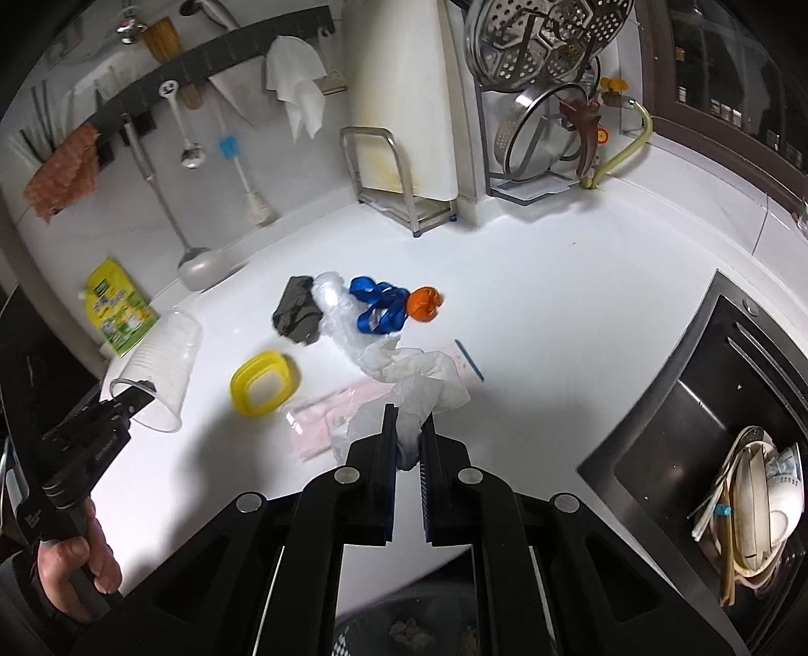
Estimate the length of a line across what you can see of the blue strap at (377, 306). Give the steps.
True span ≈ 5.7 cm
Edges: (374, 335), (380, 281)
Span in pixels = √((380 - 374)² + (335 - 281)²) = 54 px
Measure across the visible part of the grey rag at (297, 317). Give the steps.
True span ≈ 7.9 cm
Edges: (293, 342), (304, 275)
Span in pixels = √((304 - 293)² + (342 - 275)²) = 68 px
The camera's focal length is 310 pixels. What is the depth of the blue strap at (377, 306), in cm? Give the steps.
Depth = focal length · true span / span in pixels = 310 · 5.7 / 54 = 32.7 cm
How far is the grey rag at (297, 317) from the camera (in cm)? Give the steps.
Depth = focal length · true span / span in pixels = 310 · 7.9 / 68 = 36.0 cm
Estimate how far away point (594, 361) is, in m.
0.260
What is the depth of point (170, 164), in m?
0.343
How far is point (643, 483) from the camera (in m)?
0.177
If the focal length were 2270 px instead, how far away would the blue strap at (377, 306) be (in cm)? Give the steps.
Depth = focal length · true span / span in pixels = 2270 · 5.7 / 54 = 239.6 cm
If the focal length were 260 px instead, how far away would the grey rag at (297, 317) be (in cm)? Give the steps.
Depth = focal length · true span / span in pixels = 260 · 7.9 / 68 = 30.2 cm
